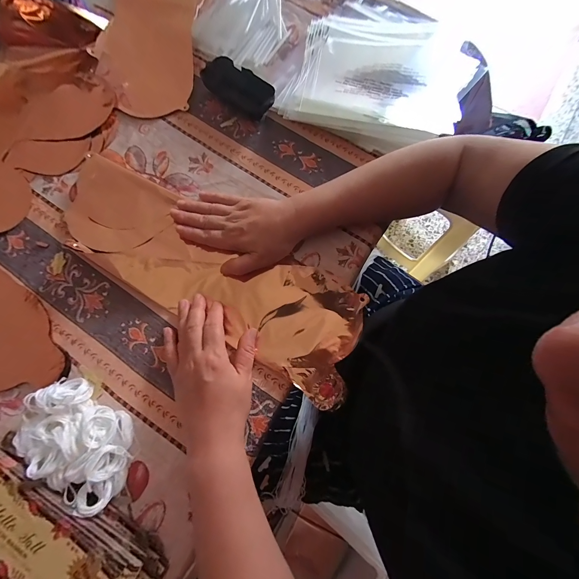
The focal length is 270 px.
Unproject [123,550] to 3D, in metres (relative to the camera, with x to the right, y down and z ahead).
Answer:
(-0.145, 0.227, 0.234)

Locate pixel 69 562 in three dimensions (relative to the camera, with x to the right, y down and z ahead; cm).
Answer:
(-18.4, 22.8, 22.5)

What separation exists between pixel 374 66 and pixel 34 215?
0.52 m

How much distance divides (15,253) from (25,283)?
0.04 metres

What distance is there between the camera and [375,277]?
531 millimetres

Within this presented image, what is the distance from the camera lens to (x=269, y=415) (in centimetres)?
29.3

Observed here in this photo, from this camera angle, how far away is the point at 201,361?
265mm

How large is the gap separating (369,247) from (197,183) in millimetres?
246

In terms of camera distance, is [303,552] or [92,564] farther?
[303,552]

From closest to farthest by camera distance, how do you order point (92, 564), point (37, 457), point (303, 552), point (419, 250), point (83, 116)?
point (92, 564) → point (37, 457) → point (83, 116) → point (303, 552) → point (419, 250)

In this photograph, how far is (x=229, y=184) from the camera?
0.37 meters

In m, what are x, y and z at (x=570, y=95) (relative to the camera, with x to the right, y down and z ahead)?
(1.380, -0.951, 1.322)

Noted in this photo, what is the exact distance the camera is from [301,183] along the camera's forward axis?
369 mm

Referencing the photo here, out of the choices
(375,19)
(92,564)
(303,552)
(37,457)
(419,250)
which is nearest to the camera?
(92,564)

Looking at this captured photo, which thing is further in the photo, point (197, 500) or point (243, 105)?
point (243, 105)

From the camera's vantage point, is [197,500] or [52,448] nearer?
[197,500]

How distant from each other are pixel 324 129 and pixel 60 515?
1.674 ft

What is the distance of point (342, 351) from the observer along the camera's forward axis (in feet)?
1.02

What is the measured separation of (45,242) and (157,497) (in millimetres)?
325

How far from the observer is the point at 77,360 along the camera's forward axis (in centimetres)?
30.2

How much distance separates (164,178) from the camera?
0.37 metres

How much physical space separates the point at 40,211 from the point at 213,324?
11.20 inches

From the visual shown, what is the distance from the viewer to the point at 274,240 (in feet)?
1.03
